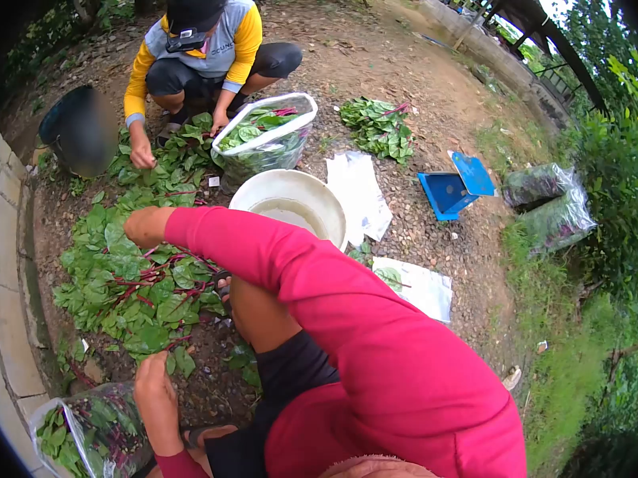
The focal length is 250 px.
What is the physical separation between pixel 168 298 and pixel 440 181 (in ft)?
4.54

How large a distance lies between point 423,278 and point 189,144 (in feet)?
3.72

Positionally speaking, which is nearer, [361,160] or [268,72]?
[268,72]

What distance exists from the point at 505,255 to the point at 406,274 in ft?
2.81

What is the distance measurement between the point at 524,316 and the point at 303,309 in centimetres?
177.0

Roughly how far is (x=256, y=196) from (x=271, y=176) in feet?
0.23

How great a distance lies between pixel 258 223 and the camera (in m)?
0.31

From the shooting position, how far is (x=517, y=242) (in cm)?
122.7

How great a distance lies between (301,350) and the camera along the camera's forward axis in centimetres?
37.9

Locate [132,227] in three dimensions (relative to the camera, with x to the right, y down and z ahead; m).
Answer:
(-0.322, -0.021, 0.332)

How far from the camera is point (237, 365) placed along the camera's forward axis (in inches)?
26.98

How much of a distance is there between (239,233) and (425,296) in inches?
35.30

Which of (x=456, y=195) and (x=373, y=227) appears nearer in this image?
(x=373, y=227)

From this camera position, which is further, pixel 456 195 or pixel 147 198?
pixel 456 195

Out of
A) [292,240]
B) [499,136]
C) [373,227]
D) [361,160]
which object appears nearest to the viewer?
[292,240]

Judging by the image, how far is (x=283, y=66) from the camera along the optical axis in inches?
30.51

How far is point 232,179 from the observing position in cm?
83.7

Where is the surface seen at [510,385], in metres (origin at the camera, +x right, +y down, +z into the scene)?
(1.126, 0.866, 0.915)

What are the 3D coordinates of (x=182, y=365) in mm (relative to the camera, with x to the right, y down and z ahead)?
(-446, 405, 625)

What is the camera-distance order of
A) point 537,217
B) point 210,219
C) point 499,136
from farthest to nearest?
point 499,136, point 537,217, point 210,219

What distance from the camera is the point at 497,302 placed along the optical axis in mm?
1114

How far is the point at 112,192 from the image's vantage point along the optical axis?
74.4 cm

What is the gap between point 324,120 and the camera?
1.18 meters
